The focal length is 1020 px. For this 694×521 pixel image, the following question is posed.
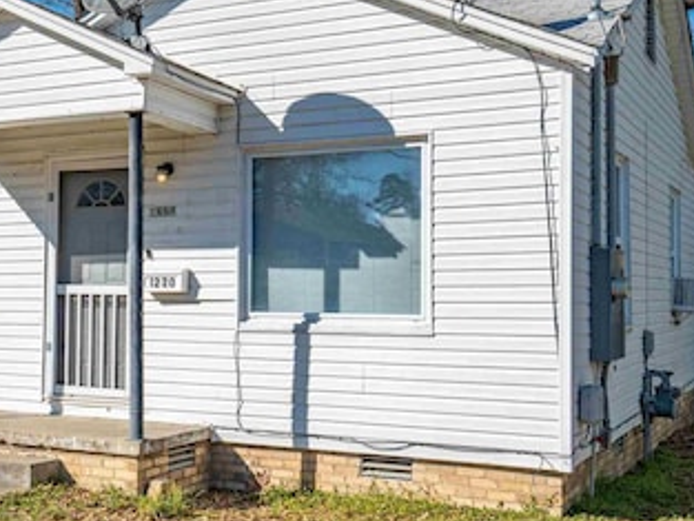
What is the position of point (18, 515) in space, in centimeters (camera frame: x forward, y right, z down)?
(659, -218, 170)

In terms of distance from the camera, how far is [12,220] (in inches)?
343

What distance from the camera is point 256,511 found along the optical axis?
23.5 ft

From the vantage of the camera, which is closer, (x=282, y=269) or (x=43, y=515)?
(x=43, y=515)

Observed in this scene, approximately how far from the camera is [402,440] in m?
7.45

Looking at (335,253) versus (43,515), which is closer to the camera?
(43,515)

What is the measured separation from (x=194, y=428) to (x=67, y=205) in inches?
91.5

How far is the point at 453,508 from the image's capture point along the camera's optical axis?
7221mm

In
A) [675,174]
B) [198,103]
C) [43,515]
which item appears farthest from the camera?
[675,174]

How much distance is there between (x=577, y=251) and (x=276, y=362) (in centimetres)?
231

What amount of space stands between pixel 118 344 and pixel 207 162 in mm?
1706

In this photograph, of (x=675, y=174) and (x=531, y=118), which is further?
(x=675, y=174)

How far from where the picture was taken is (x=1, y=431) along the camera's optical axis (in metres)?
7.54

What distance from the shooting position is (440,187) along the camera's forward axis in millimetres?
7432

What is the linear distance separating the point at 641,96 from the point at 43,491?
20.6ft

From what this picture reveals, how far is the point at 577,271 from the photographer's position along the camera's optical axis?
7.28 meters

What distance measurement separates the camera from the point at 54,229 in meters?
8.60

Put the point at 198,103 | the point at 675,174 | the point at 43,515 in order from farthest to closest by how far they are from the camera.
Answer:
1. the point at 675,174
2. the point at 198,103
3. the point at 43,515

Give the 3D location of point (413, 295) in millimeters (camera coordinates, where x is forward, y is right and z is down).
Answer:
(7530, 468, 258)

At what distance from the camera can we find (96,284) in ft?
27.9

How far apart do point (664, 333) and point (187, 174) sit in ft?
17.7

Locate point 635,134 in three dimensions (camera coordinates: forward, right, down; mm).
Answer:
(9413, 2497, -1107)

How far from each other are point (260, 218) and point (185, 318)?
100 cm
